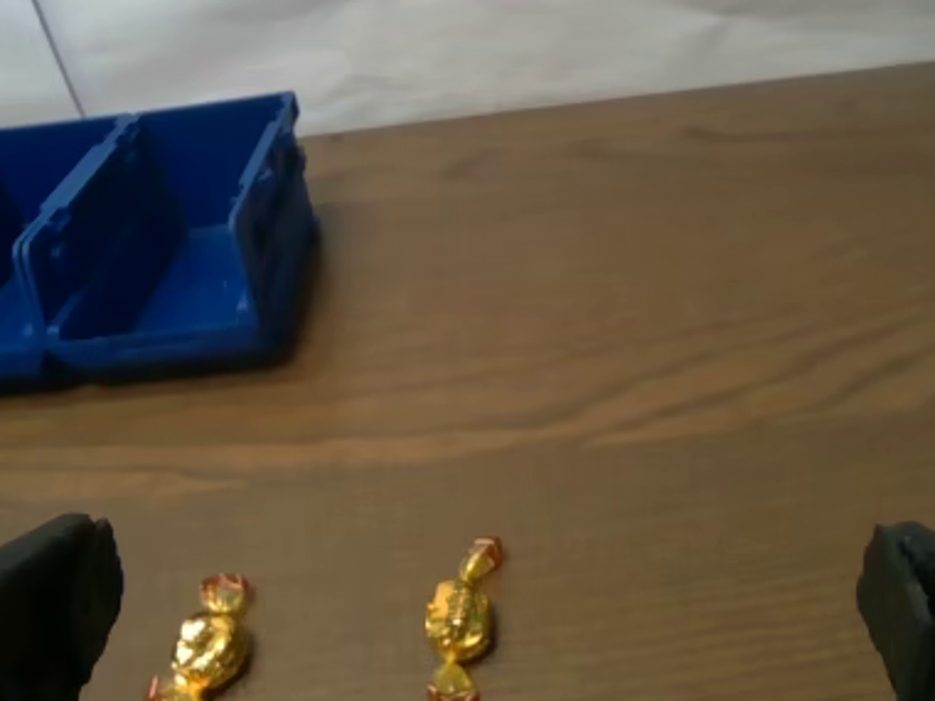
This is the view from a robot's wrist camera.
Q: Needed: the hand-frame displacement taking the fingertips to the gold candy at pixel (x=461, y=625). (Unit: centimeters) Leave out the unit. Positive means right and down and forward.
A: -1.4, 14.5, 10.0
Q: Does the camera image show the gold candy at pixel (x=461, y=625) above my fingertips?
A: no
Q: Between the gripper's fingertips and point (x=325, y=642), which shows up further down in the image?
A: point (x=325, y=642)
